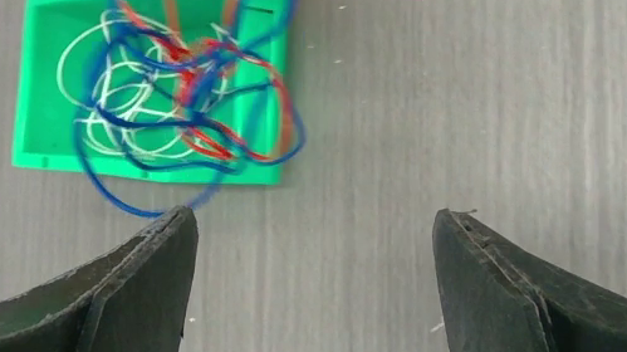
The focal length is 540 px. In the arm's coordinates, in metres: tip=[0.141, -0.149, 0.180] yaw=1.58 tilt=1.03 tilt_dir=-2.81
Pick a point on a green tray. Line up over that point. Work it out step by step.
Green tray: pixel (64, 10)
Going straight down, the gripper lands at: (473, 208)
Gap right in the image ≈ -0.258 m
Gap up in the image ≈ 0.133 m
Image right, in the arm's axes = (cos(yaw), sin(yaw)) = (cos(1.58), sin(1.58)) = (-0.009, 1.000)
Image up, in the arm's axes = (-sin(yaw), cos(yaw)) = (-1.000, -0.009)
Move = gap right × image right + gap up × image up = -0.258 × (-0.009, 1.000) + 0.133 × (-1.000, -0.009) = (-0.131, -0.259) m
New position = tip + move = (0.141, -0.149) + (-0.131, -0.259) = (0.010, -0.408) m
Length of the move = √((-0.131)² + (-0.259)²) = 0.290 m
Lined up to begin with (within 0.02 m)? 0.290 ≥ 0.02, so no
